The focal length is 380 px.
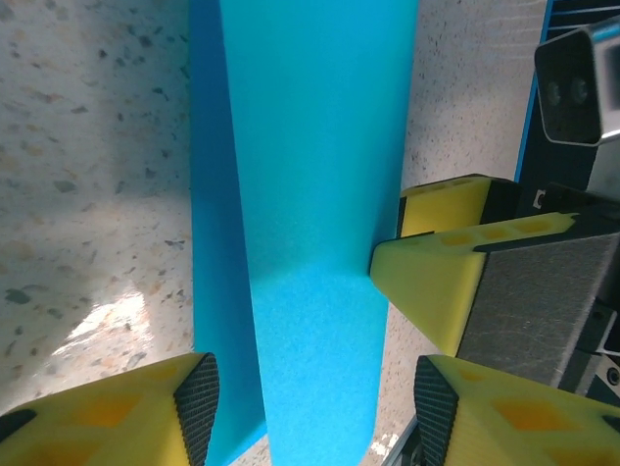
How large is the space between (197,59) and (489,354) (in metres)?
0.123

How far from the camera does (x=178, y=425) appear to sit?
73mm

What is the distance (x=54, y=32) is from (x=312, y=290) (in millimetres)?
93

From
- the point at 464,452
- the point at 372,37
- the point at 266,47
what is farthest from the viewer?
the point at 372,37

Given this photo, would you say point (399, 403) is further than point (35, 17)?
Yes

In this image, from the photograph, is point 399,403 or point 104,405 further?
point 399,403

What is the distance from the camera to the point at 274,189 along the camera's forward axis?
0.102m

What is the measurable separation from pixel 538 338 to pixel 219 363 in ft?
0.346

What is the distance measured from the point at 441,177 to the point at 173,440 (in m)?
0.265

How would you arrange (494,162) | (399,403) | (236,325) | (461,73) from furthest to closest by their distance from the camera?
(494,162) > (399,403) > (461,73) > (236,325)

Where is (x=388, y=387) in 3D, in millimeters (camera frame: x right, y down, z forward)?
(61, 120, 297)

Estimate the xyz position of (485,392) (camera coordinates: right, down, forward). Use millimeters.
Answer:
(32, 29, 69)

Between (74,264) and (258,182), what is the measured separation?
49 mm

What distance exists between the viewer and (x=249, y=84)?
0.295ft

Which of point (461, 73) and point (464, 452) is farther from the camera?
point (461, 73)

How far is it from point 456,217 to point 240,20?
140mm

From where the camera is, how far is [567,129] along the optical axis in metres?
0.154

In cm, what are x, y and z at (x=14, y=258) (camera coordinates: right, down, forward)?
(-6.5, 0.6, 8.2)

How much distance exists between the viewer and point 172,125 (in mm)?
105

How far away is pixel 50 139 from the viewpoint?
0.083 metres

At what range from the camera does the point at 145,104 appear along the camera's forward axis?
98mm

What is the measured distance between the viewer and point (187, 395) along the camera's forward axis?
7.7 centimetres

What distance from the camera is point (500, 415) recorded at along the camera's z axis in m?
0.064
